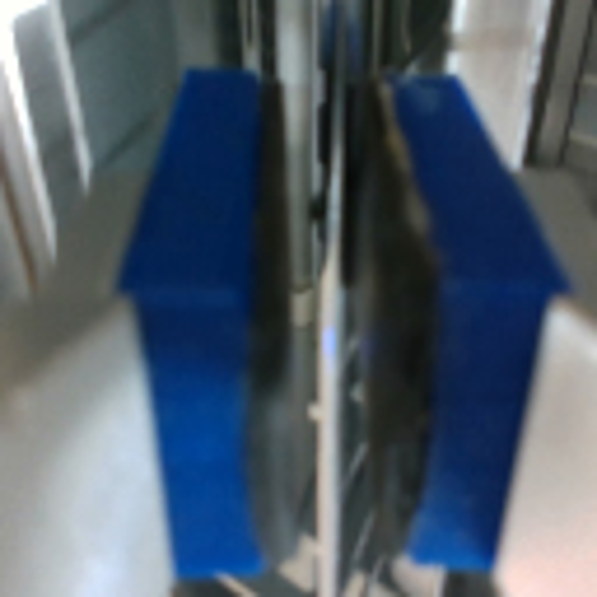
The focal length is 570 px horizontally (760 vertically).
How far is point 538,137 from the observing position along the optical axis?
269 mm

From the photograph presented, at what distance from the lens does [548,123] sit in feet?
0.871

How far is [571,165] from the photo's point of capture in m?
0.268

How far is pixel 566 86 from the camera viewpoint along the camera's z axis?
10.15 inches
